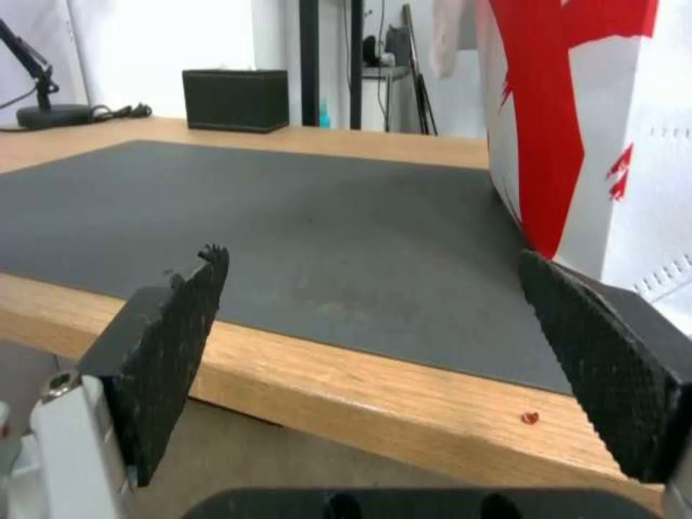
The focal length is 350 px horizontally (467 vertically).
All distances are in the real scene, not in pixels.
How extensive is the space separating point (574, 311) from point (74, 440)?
0.117 m

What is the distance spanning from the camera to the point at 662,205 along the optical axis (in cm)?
19.8

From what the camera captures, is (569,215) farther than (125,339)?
Yes

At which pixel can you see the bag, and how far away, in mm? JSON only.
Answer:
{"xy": [577, 108], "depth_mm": 217}

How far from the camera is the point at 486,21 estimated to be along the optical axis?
293mm

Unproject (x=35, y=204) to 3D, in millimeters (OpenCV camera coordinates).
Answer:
(-359, -44, 405)

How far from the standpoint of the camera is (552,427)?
0.180 metres

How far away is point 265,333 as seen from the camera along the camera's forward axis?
231 mm

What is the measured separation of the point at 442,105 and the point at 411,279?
9.258ft

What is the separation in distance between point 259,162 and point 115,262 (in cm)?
29.4

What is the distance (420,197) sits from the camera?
0.435 metres

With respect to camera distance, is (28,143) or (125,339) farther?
(28,143)

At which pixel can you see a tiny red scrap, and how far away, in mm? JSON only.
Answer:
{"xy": [531, 417], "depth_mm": 186}

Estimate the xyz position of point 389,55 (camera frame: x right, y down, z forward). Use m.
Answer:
(0.282, -0.988, 2.308)

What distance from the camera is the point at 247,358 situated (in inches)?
8.50

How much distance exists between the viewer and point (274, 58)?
3.090 feet

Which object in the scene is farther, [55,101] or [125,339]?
[55,101]

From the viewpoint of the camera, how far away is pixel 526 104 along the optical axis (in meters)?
0.257

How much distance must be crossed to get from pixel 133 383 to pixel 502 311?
23.6 centimetres
